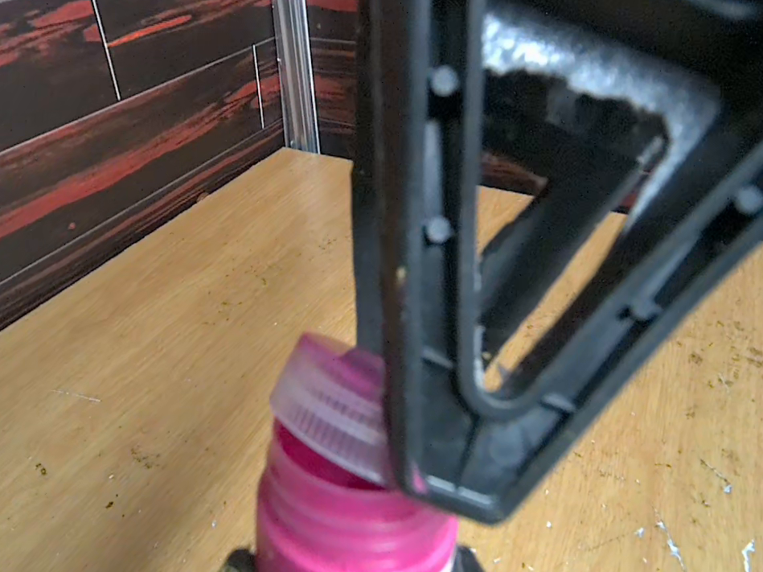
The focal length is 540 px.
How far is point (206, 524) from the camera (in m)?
0.346
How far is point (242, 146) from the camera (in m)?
0.759
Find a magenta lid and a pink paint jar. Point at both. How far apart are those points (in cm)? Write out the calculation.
Magenta lid: pixel (345, 437), depth: about 7.5 cm
Pink paint jar: pixel (355, 551), depth: about 7.3 cm
Offset in the image plane: about 1.4 cm
Depth offset = 7.5 - 7.3 = 0.2 cm
Distance = sqrt(offset in the image plane^2 + depth offset^2) = sqrt(1.4^2 + 0.2^2) = 1.4 cm
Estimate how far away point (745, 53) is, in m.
0.064
